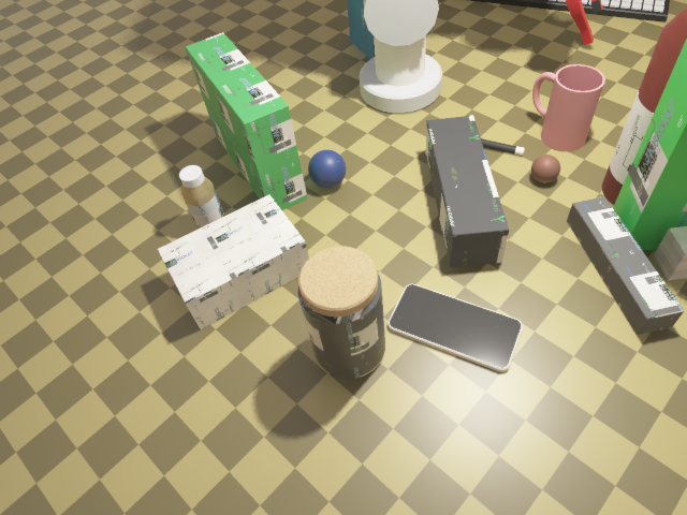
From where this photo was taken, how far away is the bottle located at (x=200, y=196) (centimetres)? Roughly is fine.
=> 73 centimetres
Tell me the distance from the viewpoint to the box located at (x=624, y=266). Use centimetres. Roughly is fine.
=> 65 centimetres
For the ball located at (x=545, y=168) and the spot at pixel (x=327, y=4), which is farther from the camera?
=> The spot at pixel (x=327, y=4)
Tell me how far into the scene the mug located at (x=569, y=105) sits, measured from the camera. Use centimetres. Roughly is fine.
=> 76 centimetres
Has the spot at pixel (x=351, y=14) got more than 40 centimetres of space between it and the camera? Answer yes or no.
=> Yes
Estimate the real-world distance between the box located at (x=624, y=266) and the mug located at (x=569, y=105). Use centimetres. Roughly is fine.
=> 25 centimetres
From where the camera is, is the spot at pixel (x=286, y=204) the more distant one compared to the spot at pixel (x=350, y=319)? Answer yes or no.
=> Yes
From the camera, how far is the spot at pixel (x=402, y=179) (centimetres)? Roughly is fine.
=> 82 centimetres
